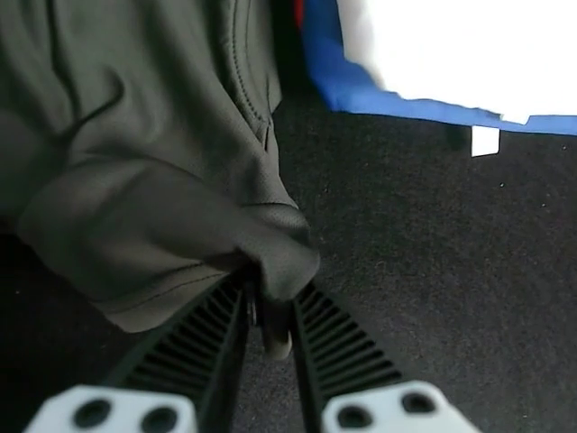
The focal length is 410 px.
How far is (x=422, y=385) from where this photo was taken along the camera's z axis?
80 mm

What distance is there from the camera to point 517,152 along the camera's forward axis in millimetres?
250

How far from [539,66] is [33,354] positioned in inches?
10.03

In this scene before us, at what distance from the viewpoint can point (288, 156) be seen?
8.52 inches

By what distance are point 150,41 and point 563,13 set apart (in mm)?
178

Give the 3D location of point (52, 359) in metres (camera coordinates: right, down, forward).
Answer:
(-0.101, 0.065, 0.180)

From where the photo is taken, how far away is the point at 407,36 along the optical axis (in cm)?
16.1

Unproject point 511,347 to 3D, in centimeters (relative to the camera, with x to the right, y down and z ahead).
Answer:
(12.8, 7.7, 23.2)

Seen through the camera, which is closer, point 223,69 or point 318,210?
point 223,69

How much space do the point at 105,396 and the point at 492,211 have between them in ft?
0.752

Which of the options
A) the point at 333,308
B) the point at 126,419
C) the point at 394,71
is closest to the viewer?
the point at 126,419

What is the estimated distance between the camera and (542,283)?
0.243 metres

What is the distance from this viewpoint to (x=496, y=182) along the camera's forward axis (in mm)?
244

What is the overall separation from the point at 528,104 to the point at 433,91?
0.053 meters

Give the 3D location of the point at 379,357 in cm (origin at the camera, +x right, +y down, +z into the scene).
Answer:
(2.1, 3.3, 9.1)

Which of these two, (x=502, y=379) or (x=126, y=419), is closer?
(x=126, y=419)

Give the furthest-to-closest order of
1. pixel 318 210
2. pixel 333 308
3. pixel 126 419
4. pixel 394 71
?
pixel 318 210 > pixel 394 71 > pixel 333 308 > pixel 126 419

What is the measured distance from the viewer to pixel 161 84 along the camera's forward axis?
171 millimetres

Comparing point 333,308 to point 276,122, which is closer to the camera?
point 333,308

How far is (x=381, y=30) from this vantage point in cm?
15.9

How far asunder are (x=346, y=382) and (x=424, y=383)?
0.60 inches

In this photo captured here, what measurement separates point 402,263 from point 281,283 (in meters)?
0.126

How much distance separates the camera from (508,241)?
0.241 m
